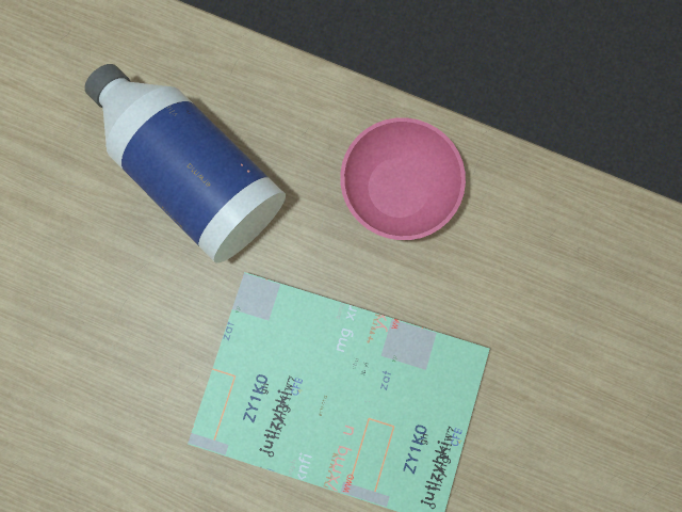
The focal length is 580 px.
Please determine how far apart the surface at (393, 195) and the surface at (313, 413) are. around 17 centimeters
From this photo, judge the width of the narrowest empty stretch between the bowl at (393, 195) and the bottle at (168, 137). around 4 centimeters
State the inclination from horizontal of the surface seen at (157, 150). around 13°
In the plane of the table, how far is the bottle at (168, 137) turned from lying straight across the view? around 45°
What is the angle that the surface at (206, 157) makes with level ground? around 21°
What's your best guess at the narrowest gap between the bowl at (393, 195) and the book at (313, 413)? around 6 centimeters
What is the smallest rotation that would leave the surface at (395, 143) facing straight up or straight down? around 48°
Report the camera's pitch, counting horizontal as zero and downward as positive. around 83°
